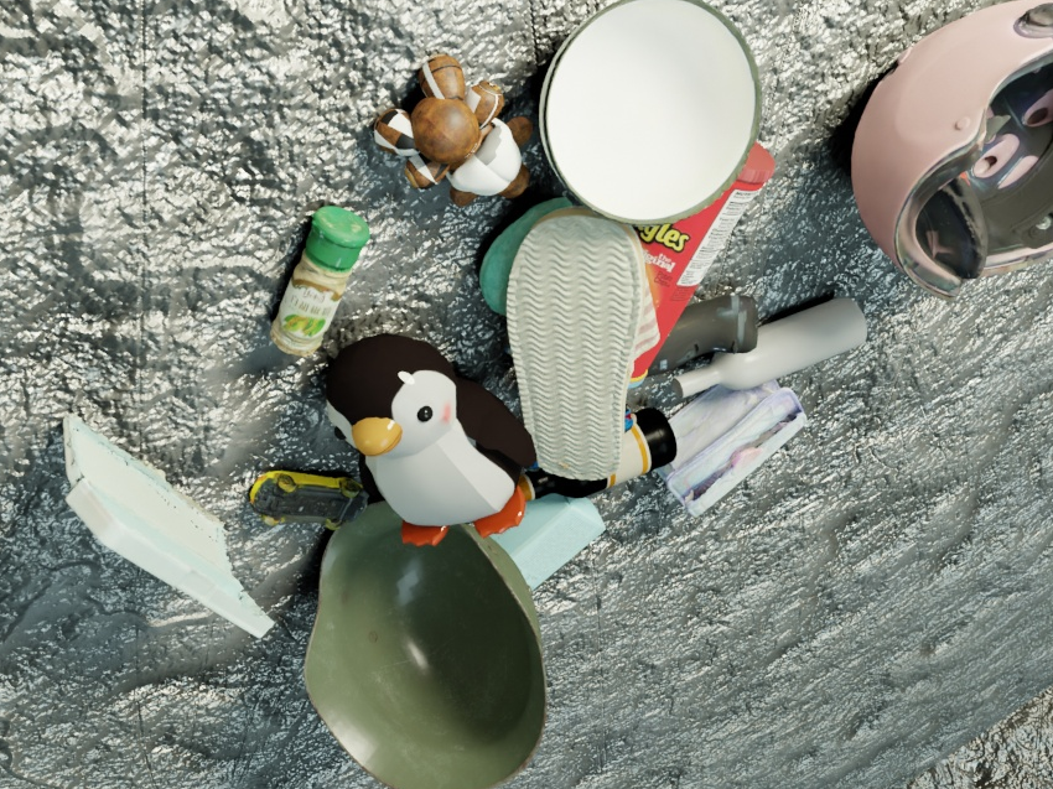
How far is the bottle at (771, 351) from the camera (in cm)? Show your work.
Edge pixels: (677, 386), (864, 317)
Real span ≈ 19.3 cm
Span in the image = √((864 - 677)² + (386 - 317)²) = 199 px
Focal length ≈ 1140 px
Depth = focal length · real span / span in the image = 1140 · 19.3 / 199 = 110.6 cm
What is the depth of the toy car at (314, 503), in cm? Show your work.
Edge pixels: (247, 495), (366, 504)
Real span ≈ 10.4 cm
Span in the image = √((366 - 247)² + (504 - 495)²) = 119 px
Depth = focal length · real span / span in the image = 1140 · 10.4 / 119 = 99.6 cm
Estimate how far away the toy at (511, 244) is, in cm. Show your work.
Edge pixels: (564, 197), (492, 311)
Real span ≈ 10.8 cm
Span in the image = √((564 - 492)² + (311 - 197)²) = 135 px
Depth = focal length · real span / span in the image = 1140 · 10.8 / 135 = 91.2 cm
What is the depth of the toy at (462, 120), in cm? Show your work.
Edge pixels: (416, 82), (530, 178)
Real span ≈ 10.3 cm
Span in the image = √((530 - 416)² + (178 - 82)²) = 149 px
Depth = focal length · real span / span in the image = 1140 · 10.3 / 149 = 78.8 cm
